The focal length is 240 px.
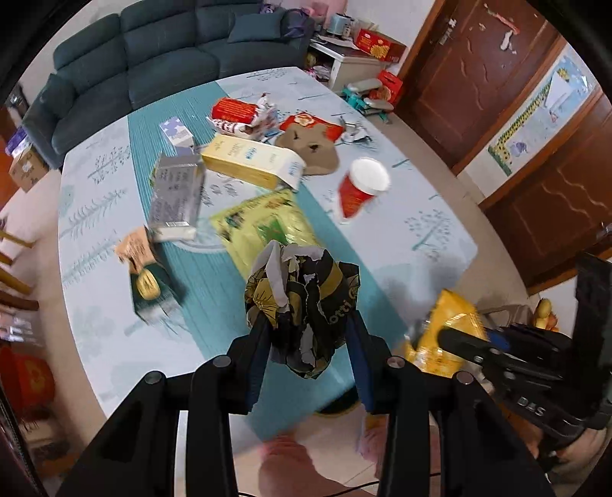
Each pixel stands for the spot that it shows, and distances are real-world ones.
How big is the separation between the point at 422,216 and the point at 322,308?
1.060ft

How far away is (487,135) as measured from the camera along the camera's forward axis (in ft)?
3.63

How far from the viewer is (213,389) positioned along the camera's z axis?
0.06 meters

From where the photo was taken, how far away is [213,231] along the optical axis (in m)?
0.28

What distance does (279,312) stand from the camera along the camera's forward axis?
0.11 meters

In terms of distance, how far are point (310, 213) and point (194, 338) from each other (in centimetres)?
21.7

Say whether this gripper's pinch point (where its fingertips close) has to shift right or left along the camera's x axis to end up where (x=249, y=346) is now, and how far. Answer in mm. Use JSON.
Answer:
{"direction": "left", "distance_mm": 21}

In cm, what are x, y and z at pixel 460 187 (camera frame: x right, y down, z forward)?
(119.8, -54.9, 146.9)

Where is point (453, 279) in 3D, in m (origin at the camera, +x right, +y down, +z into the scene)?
(0.239, 0.033, 0.324)

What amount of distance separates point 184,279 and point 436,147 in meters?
2.07

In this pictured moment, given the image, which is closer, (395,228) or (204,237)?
(204,237)

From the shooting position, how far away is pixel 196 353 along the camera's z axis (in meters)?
0.23

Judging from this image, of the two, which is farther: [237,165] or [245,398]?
[237,165]

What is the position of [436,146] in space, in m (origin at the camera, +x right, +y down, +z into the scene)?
(1.112, -0.953, 1.605)

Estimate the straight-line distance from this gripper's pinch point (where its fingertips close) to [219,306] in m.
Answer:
0.16

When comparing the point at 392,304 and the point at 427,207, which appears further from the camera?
the point at 427,207

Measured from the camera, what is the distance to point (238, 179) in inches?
12.55

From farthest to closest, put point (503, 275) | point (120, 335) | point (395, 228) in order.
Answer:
point (503, 275), point (395, 228), point (120, 335)

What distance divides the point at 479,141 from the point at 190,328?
1925 mm

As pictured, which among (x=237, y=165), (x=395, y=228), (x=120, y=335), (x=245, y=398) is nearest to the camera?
(x=245, y=398)

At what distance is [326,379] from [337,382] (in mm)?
14

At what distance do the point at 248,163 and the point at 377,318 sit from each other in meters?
0.26

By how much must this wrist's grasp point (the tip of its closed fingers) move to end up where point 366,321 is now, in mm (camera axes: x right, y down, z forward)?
(75, 42, 145)

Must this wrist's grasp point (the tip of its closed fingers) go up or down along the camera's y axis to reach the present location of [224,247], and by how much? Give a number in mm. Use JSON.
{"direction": "up", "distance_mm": 48}

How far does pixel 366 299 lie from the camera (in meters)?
0.29

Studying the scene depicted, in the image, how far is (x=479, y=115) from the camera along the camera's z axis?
3.878ft

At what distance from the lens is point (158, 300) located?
210 millimetres
